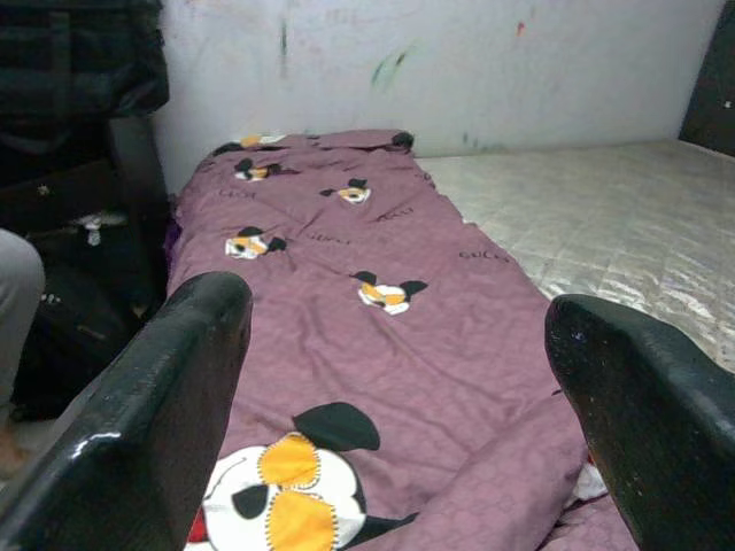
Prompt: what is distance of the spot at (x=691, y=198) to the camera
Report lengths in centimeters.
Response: about 124 centimeters

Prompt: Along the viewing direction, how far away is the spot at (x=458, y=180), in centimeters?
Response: about 134 centimeters

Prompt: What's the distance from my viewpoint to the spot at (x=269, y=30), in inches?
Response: about 50 inches

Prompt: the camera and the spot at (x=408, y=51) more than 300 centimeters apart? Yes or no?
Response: no

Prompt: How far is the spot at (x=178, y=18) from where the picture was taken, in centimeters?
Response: about 120 centimeters

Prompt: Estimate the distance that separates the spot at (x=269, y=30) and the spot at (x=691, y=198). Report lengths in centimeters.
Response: about 122 centimeters

